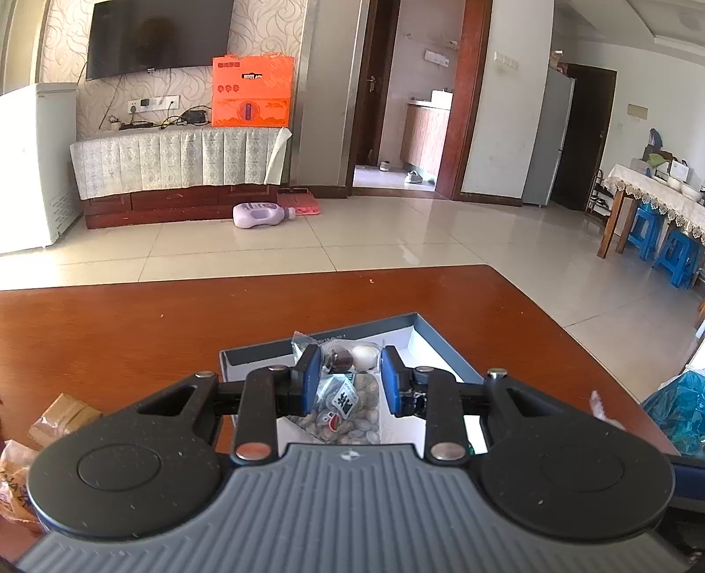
Along the camera's viewing axis, how much farther is point [573, 228] than point [93, 124] in feet?
Answer: 4
What's the depth of point [417, 53] in this frame in feet?
Answer: 10
Please report the distance between the lens and point [506, 16]. I need it in feet.
Answer: 6
Compute the depth of point [574, 320] in camera coordinates. I need it in feet.
Answer: 4
Please give distance of point [574, 320] from point [417, 53]. I need it in feet.
Answer: 11
Is point [200, 381] more distant from the camera than 0.2 ft? Reply YES or NO.
Answer: YES.
